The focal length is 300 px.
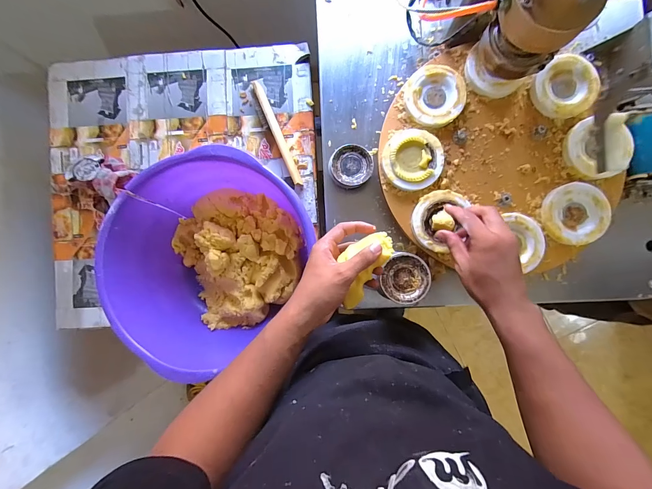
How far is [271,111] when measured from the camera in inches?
24.69

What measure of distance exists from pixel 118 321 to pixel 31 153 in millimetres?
716

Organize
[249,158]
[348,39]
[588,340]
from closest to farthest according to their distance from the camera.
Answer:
[249,158] < [348,39] < [588,340]

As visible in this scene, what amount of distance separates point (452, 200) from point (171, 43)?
120.4 centimetres

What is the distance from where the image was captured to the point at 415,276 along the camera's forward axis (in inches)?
18.22

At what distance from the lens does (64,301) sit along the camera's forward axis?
64.3 cm

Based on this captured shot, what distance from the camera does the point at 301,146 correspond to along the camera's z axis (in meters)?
0.641

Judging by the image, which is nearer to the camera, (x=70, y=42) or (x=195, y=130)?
(x=195, y=130)

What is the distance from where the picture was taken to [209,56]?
64.5 centimetres

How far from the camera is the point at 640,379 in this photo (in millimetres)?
1253

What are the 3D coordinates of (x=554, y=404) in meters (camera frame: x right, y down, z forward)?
(0.247, 0.173, 0.328)

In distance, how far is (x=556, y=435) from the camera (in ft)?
1.055

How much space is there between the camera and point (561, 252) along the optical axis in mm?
503

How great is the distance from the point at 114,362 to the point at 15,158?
2.019 feet

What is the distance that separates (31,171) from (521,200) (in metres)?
1.192

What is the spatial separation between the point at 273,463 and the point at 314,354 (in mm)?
222

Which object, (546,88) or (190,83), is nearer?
(546,88)

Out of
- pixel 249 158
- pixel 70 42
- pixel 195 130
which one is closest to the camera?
pixel 249 158

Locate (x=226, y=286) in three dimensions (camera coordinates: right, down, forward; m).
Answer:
(-0.198, 0.084, 0.605)

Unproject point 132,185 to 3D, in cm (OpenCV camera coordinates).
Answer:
(-30.8, -9.4, 48.3)

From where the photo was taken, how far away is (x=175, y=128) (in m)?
0.649

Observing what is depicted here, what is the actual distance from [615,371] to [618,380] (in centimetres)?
4.0
